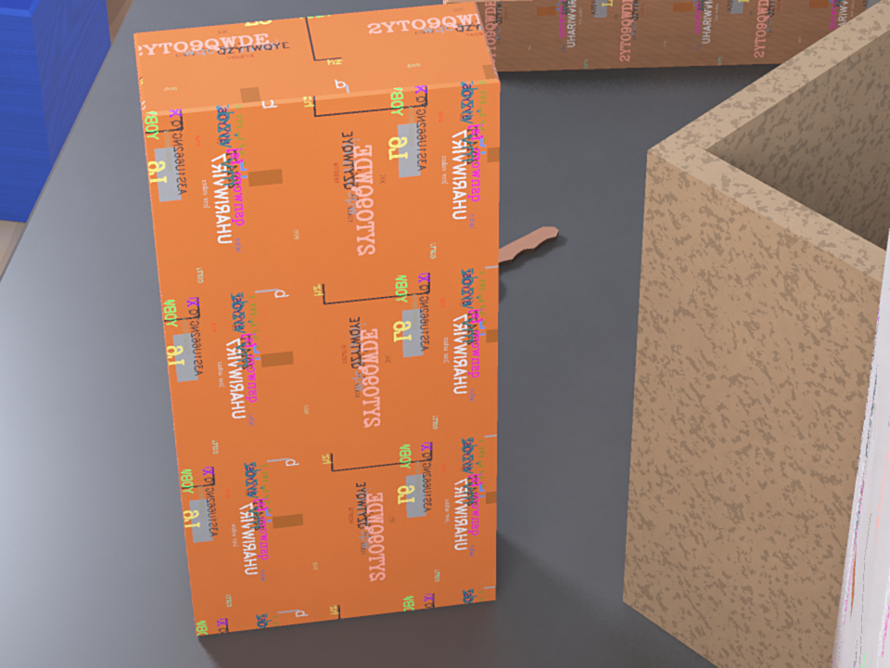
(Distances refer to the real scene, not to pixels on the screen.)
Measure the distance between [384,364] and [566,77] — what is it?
0.303m

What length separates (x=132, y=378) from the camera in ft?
2.847

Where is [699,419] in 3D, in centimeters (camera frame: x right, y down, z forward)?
(7.0, 2.4, 71.8)

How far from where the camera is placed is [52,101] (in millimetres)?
2226

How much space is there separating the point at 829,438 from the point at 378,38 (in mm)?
157

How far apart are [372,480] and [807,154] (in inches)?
6.08

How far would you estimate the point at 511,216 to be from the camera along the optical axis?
93.2 centimetres

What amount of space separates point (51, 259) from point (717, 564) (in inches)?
11.43

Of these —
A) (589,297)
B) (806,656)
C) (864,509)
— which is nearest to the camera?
(864,509)

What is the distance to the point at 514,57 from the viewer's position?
0.994 m

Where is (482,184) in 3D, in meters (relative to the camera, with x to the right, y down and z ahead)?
(0.010, -0.039, 0.685)

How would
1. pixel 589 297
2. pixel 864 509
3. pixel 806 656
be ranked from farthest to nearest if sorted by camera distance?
1. pixel 589 297
2. pixel 806 656
3. pixel 864 509

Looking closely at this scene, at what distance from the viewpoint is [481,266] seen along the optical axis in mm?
703

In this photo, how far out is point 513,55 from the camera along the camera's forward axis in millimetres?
993

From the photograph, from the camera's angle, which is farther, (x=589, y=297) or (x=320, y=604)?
(x=589, y=297)

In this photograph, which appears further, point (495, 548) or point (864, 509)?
point (495, 548)

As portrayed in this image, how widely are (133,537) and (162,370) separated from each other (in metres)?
0.078

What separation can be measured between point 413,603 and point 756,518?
11.9 cm

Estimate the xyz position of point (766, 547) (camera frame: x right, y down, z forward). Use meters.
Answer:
(0.089, 0.059, 0.724)

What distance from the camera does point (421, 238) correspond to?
69.3 centimetres

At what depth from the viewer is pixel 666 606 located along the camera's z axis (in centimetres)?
77.4

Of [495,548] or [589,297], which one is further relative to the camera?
[589,297]

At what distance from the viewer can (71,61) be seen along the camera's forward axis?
226.9cm
